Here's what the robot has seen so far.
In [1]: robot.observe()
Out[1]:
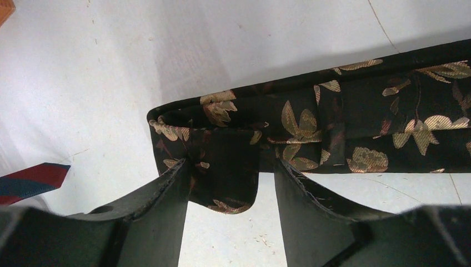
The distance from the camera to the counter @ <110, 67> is 7.9 inches.
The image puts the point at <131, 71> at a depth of 7.6 inches.
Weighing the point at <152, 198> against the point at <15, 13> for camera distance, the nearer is the point at <152, 198>.
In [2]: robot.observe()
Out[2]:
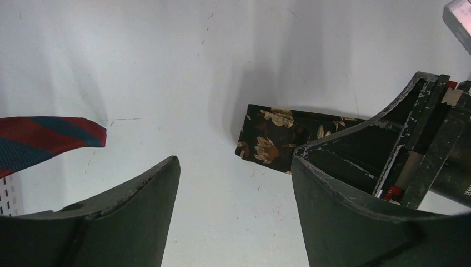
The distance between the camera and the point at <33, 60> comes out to 8.9 inches.
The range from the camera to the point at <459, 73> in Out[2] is 13.6 inches.
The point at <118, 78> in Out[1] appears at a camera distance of 7.8 inches.
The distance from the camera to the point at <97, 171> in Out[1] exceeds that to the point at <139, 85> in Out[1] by 1.9 inches.
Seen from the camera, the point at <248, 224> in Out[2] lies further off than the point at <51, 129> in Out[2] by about 4.3 inches.
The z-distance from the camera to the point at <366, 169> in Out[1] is 5.5 inches.
